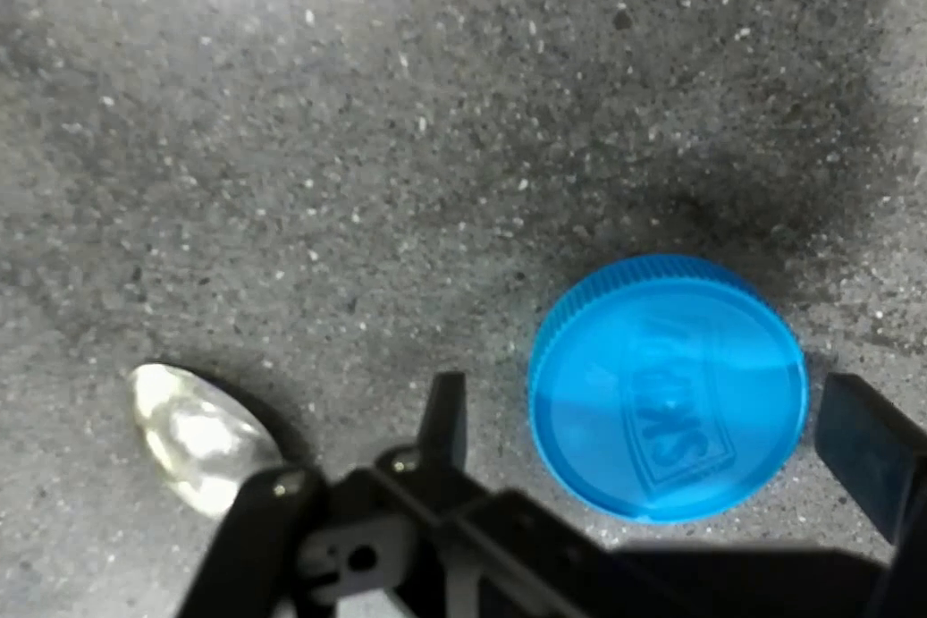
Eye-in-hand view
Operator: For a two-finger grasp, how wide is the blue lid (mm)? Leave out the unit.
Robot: 69
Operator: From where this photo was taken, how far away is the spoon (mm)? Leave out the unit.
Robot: 186
